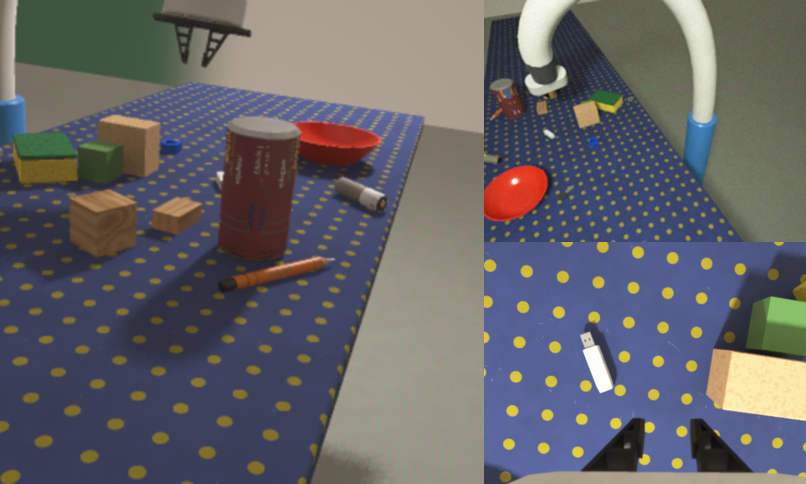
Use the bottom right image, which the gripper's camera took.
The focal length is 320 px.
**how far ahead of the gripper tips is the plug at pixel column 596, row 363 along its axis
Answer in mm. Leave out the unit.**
121

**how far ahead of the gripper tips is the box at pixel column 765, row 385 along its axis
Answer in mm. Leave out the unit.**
78

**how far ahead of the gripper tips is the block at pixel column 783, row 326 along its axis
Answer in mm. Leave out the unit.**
114

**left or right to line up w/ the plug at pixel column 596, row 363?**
left

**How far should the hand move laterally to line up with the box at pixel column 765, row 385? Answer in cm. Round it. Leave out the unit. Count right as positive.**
+6

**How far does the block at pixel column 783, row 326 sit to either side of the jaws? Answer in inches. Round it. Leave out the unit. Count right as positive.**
+3

